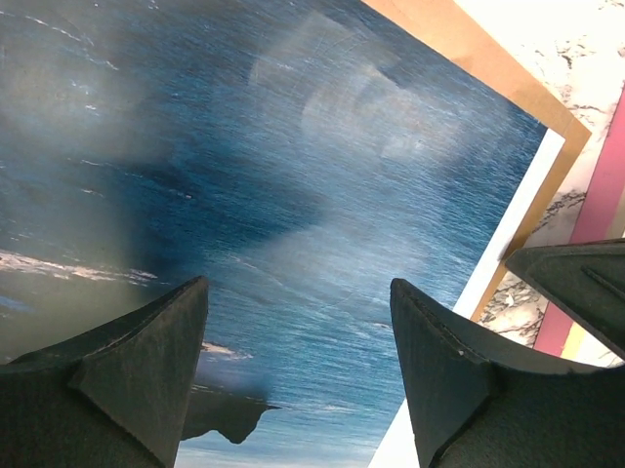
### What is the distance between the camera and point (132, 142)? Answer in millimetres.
I'd estimate 142 millimetres.

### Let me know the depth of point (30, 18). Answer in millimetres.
It's about 121 millimetres away.

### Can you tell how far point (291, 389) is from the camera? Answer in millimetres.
About 207 millimetres from the camera.

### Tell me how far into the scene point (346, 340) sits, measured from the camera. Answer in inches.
It's about 8.2 inches away.

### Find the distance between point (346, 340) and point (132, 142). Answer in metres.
0.141 metres or so.

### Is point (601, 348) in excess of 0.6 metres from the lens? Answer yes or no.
No

